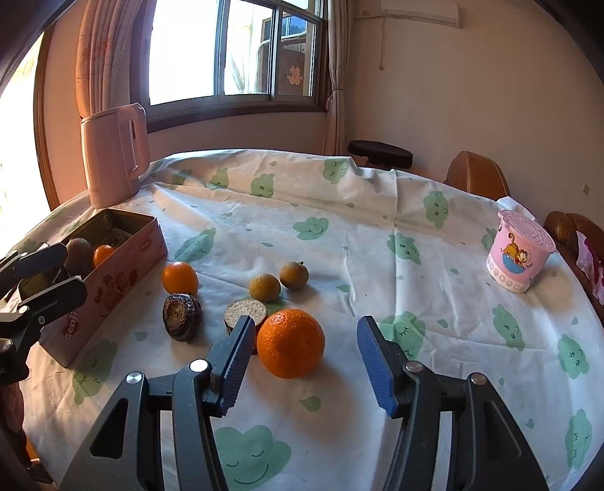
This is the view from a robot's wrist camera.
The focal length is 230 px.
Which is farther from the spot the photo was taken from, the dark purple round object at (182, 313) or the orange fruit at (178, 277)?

The orange fruit.

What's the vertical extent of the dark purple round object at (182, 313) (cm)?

Around 2.5cm.

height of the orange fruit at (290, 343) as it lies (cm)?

Around 3.9cm.

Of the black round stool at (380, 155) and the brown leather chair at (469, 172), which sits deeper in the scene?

The black round stool.

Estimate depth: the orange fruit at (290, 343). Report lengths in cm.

Around 13.2cm.

